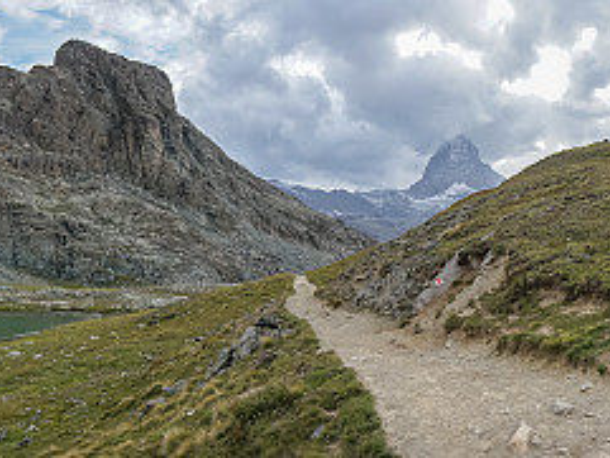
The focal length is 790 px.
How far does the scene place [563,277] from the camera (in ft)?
105

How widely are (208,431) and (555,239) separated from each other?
23.9m

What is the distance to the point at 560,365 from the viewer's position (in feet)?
76.5

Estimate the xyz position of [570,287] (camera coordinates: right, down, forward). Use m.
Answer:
(10.15, 2.25, 30.64)

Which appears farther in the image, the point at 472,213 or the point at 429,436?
the point at 472,213

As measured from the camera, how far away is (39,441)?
105ft

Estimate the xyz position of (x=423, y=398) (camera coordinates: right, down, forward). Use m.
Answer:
(3.25, 4.70, 21.87)

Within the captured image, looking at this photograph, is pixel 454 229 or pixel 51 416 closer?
pixel 51 416

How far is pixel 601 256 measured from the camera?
34.0 meters

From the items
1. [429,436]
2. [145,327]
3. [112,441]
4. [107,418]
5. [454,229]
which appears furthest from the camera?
[145,327]

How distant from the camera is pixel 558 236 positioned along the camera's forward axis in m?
41.0

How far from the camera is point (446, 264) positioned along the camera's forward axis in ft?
138

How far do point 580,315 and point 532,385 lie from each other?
6.87 meters

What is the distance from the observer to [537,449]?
1669 cm

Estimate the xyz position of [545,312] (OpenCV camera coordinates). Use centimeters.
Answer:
(881, 309, 2936)

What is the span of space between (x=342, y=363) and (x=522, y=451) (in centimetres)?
1133

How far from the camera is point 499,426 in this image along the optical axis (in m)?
18.4

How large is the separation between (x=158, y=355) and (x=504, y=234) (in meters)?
24.0

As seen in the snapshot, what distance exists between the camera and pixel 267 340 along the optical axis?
34424 millimetres

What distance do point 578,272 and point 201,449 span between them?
57.3 ft

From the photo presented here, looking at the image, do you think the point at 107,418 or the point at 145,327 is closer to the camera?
the point at 107,418

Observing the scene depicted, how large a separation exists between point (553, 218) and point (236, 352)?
23.3m

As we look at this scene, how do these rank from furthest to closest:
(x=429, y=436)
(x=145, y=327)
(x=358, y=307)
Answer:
(x=145, y=327)
(x=358, y=307)
(x=429, y=436)
